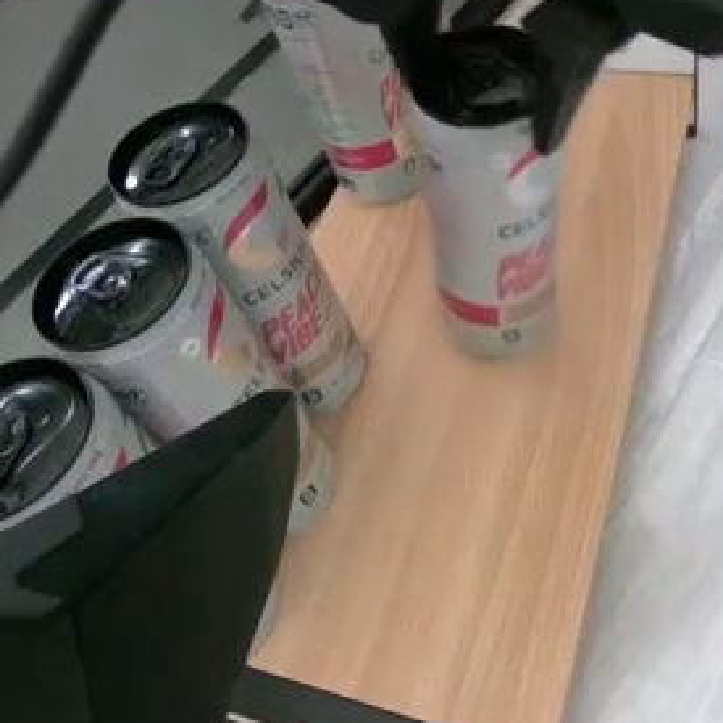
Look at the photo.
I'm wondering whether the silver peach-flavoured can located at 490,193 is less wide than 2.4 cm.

no

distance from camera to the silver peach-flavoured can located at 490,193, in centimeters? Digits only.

32.0

